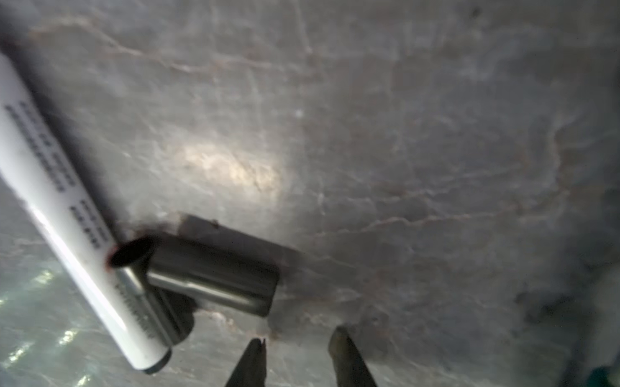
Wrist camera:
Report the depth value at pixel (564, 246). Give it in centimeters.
About 7 cm.
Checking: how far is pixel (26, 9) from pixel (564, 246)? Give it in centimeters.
About 13 cm.
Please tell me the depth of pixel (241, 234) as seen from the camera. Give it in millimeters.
About 80 mm.
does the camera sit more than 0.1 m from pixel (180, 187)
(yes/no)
No.
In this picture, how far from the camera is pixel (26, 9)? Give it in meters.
About 0.06 m.
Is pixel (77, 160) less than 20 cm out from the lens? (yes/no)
Yes.
